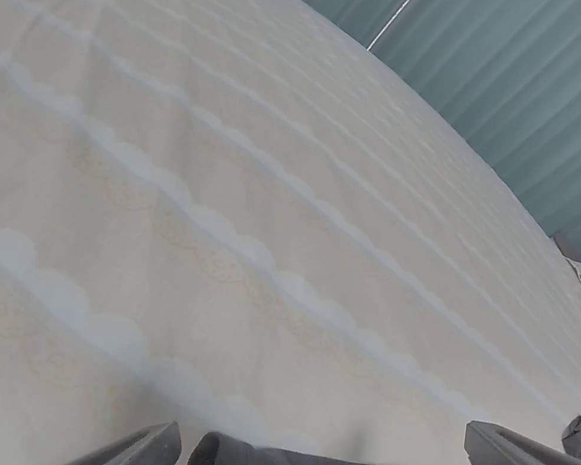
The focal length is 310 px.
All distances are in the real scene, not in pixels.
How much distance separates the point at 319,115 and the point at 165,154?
0.207m

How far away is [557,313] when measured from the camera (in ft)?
1.572

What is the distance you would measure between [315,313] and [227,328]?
52mm

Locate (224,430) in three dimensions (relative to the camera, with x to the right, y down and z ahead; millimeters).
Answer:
(-27, 74, 102)

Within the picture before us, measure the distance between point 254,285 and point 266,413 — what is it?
0.203 ft

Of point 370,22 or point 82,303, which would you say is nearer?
point 82,303

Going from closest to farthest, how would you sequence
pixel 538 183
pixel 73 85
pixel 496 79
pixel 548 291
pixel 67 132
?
pixel 67 132 < pixel 73 85 < pixel 548 291 < pixel 496 79 < pixel 538 183

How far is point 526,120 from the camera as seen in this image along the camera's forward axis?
1.082 meters

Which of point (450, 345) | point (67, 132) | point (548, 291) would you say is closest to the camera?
point (67, 132)

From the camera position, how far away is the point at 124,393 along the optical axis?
9.4 cm

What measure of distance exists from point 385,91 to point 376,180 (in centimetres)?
43.0

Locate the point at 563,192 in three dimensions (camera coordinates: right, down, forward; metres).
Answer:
(1.322, -0.245, 1.183)

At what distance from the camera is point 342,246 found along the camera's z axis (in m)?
0.210

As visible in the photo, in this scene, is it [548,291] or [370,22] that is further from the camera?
[370,22]

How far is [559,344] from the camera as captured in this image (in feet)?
1.262

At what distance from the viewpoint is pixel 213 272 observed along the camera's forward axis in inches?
5.72

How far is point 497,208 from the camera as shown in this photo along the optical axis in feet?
2.048

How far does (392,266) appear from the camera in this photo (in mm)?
230

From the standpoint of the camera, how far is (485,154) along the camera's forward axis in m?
1.223

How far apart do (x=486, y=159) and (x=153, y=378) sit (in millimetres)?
1520

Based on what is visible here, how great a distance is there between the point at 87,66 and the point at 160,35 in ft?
0.364

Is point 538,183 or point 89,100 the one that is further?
point 538,183

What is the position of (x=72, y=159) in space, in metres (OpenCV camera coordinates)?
(-0.111, -0.040, 0.141)
